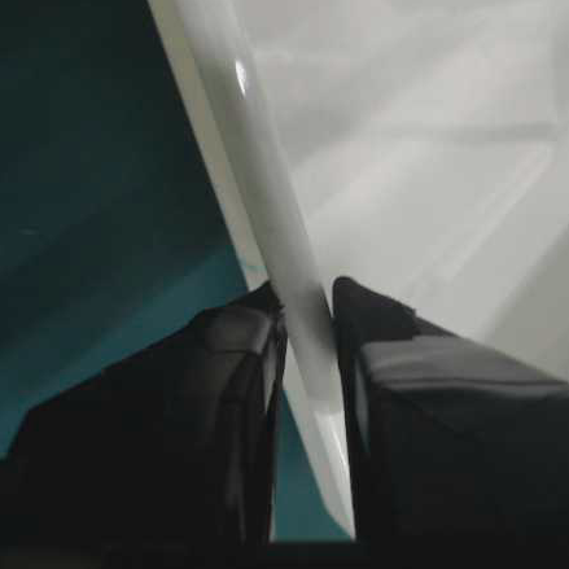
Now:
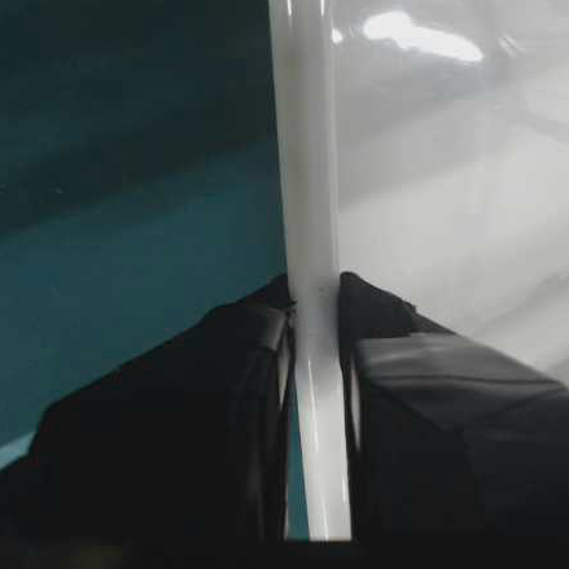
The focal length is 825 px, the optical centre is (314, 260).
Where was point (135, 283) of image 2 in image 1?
[41, 367]
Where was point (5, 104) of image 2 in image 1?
out of view
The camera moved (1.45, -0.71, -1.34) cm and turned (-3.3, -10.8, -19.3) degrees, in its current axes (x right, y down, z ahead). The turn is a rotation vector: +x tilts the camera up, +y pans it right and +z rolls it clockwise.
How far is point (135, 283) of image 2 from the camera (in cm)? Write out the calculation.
In image 1: (41, 367)
Lens distortion: small
With the camera's turn undone = (41, 367) rotated by (3.3, 10.8, 19.3) degrees = (192, 250)
Disparity in x = 192 - 135 = 57 px
Pixels from centre = 192 - 314 = -122 px
Depth = (focal length * move right - pixels from centre * move ahead) / disparity = (825 * 1.45 - (-122) * (-1.34)) / 57 = (1196.25 - 163.48) / 57 = 1032.77 / 57 = 18.1 cm
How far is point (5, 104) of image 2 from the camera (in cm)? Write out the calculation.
In image 1: out of view, so can't triangulate
Depth ≈ 15.2 cm
